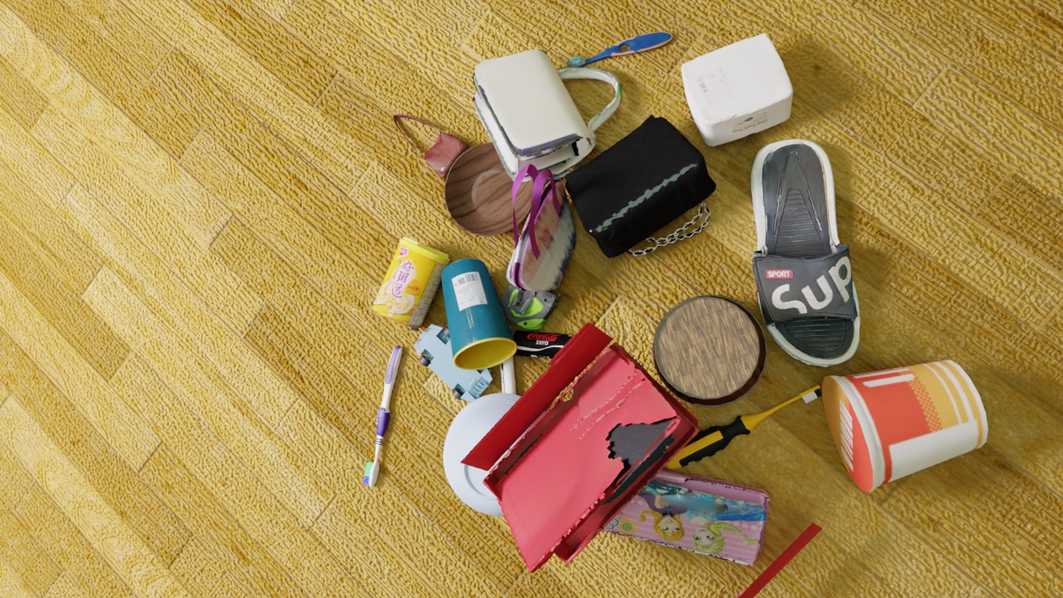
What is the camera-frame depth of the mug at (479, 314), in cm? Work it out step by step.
Edge pixels: (468, 258), (487, 368)
Actual span parallel to the image plane: about 13.6 cm
Apparent span = sqrt((487 - 468)^2 + (368 - 258)^2) = 112 px
Focal length: about 760 px
Depth = focal length * actual span / apparent span = 760 * 13.6 / 112 = 92.3 cm
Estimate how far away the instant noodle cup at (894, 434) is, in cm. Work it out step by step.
Edge pixels: (833, 441), (973, 383)
Actual span parallel to the image plane: about 15.8 cm
Apparent span = sqrt((973 - 833)^2 + (441 - 383)^2) = 152 px
Depth = focal length * actual span / apparent span = 760 * 15.8 / 152 = 79.0 cm
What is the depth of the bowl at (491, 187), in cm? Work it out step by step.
Edge pixels: (488, 143), (488, 235)
Actual span parallel to the image plane: about 11.8 cm
Apparent span = 235 - 143 = 92 px
Depth = focal length * actual span / apparent span = 760 * 11.8 / 92 = 97.5 cm
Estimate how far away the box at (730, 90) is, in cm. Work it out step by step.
Edge pixels: (689, 108), (787, 73)
Actual span parallel to the image plane: about 12.3 cm
Apparent span = sqrt((787 - 689)^2 + (108 - 73)^2) = 104 px
Depth = focal length * actual span / apparent span = 760 * 12.3 / 104 = 89.9 cm
